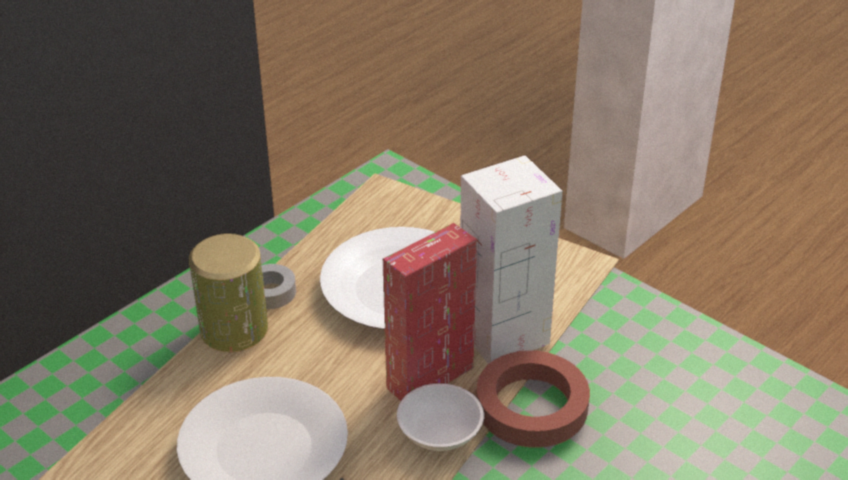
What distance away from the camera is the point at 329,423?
4.074 ft

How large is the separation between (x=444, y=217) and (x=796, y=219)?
4.968ft

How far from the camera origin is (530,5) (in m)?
3.617

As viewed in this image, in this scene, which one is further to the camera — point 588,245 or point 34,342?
point 588,245

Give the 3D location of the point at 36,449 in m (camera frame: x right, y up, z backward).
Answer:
(-0.384, -0.208, -1.239)

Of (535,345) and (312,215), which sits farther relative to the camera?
(312,215)

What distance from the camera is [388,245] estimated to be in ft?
4.818

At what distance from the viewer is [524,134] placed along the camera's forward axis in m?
3.085

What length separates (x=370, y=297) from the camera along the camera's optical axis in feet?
4.617

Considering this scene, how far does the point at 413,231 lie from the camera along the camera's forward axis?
4.844ft

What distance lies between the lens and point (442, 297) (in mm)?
1224

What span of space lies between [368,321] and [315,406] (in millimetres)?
132

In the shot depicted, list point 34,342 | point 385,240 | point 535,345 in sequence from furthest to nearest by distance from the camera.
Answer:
point 34,342 > point 385,240 > point 535,345

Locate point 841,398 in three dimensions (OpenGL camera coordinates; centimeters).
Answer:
(43.1, -16.4, -129.0)

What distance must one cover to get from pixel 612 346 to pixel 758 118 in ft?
6.370

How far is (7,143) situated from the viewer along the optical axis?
1.519m

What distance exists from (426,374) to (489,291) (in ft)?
0.348
